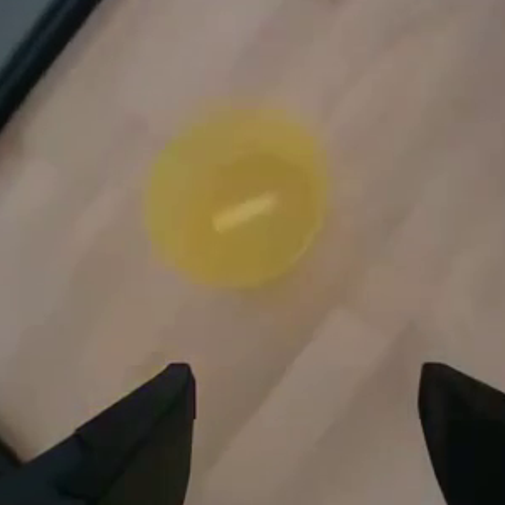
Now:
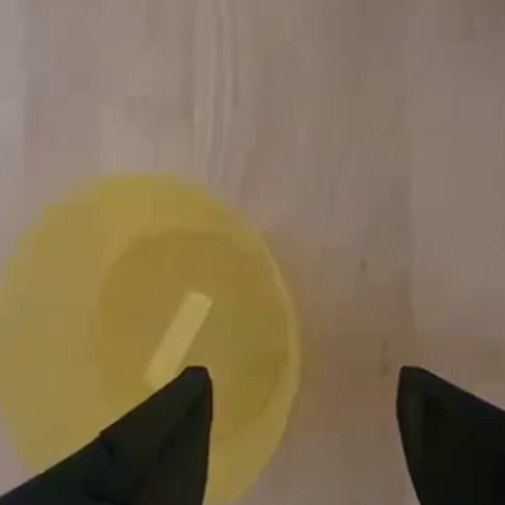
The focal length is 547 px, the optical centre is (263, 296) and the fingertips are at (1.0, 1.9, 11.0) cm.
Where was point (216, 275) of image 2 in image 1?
[286, 190]
